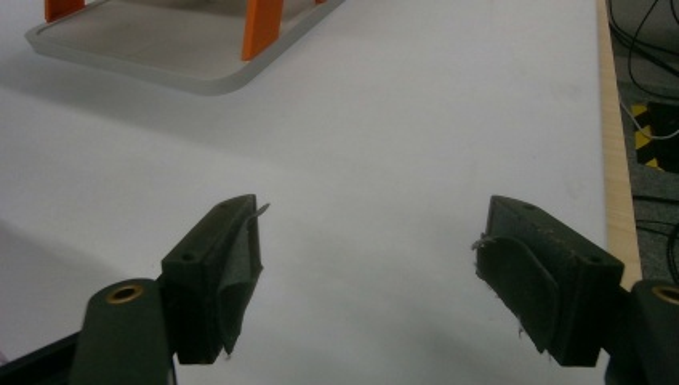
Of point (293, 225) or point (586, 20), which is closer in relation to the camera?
point (293, 225)

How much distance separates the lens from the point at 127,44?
0.290 m

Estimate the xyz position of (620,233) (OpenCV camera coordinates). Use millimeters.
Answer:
(127, 18, 155)

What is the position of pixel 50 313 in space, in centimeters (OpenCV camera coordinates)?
(-11.9, 5.0, 14.3)

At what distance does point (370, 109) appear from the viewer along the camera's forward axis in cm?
21.8

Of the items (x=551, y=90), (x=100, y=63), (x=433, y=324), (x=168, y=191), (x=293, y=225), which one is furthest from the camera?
(x=100, y=63)

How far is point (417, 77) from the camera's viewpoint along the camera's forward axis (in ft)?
0.782

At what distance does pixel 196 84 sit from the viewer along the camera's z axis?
24.1 cm

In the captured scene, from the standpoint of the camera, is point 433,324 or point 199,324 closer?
point 199,324

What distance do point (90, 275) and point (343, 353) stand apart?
0.386 feet

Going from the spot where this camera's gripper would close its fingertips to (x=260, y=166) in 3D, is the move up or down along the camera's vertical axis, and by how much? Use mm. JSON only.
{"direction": "up", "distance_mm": 21}

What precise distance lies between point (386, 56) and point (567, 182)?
0.500 ft

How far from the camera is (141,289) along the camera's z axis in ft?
0.209

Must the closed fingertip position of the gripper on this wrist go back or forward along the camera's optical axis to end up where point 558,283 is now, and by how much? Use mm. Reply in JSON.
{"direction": "back", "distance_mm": 42}

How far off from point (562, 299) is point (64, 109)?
30.6cm

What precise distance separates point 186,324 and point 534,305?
0.074 metres

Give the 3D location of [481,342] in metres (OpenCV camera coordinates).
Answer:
(0.051, 0.054, 0.125)

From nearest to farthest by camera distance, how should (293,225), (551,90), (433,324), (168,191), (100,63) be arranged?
1. (433,324)
2. (293,225)
3. (168,191)
4. (551,90)
5. (100,63)

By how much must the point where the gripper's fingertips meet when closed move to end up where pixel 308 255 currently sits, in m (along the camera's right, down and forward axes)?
(-0.022, 0.021, 0.040)

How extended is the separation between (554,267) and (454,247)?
0.080 meters

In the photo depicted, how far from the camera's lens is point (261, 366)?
0.124 m

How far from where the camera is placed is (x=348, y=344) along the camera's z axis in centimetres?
12.7

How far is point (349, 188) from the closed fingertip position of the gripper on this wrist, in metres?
0.065

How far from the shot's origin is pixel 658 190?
100.4cm

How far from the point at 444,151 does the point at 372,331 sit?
4.15 inches

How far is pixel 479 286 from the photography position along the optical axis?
0.454 feet
